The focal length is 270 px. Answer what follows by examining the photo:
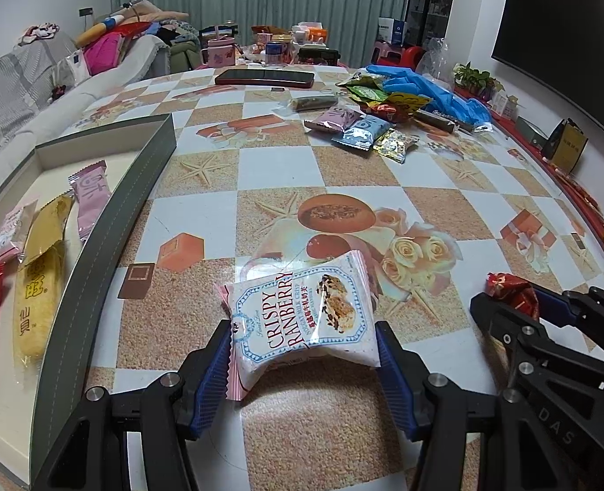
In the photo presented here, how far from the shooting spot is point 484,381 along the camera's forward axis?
0.108 meters

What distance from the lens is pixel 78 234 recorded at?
149 millimetres

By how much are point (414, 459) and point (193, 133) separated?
1.027 feet

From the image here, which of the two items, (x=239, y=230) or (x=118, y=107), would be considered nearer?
(x=239, y=230)

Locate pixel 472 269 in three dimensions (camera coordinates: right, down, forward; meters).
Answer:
(0.116, 0.015, 0.158)

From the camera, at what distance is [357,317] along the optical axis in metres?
0.104

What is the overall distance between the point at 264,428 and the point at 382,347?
59mm

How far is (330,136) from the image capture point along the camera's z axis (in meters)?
0.254

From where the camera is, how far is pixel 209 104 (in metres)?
0.308

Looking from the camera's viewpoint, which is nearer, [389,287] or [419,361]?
[419,361]

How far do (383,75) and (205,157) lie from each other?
336mm

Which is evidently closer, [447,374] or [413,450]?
[413,450]

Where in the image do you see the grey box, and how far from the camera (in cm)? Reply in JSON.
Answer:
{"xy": [103, 240], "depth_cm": 12.1}

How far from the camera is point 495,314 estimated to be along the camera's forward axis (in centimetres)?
11.6

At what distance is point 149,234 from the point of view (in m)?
0.158

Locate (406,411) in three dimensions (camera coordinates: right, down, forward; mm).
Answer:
(31, 48, 64)

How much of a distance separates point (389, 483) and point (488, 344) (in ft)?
0.311

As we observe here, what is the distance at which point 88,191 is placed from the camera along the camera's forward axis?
0.514 ft
